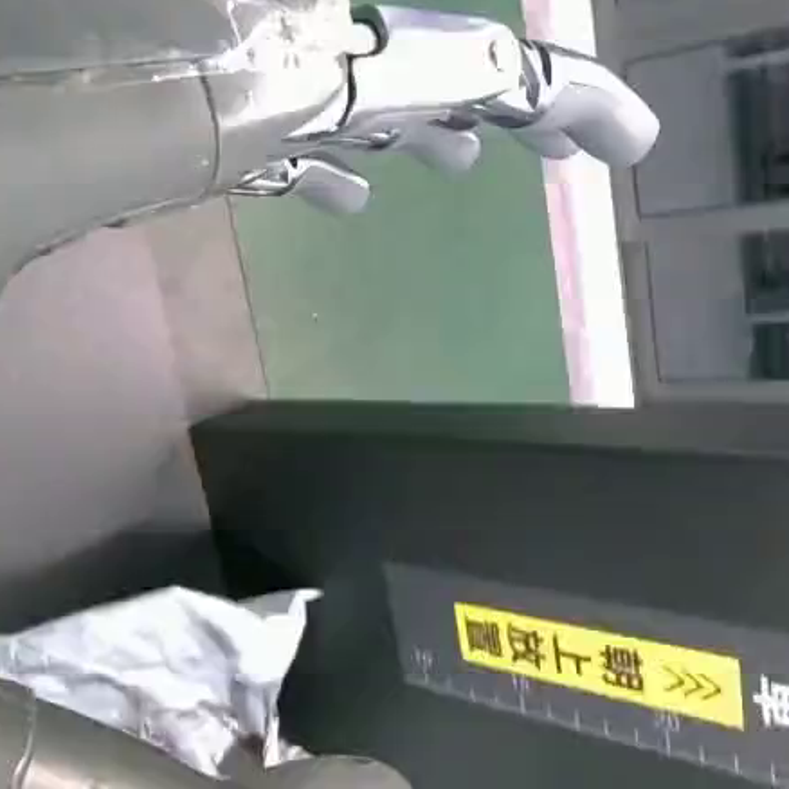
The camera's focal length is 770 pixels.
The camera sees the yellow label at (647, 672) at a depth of 8.8 in.
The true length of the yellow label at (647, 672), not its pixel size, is 3.6 in.
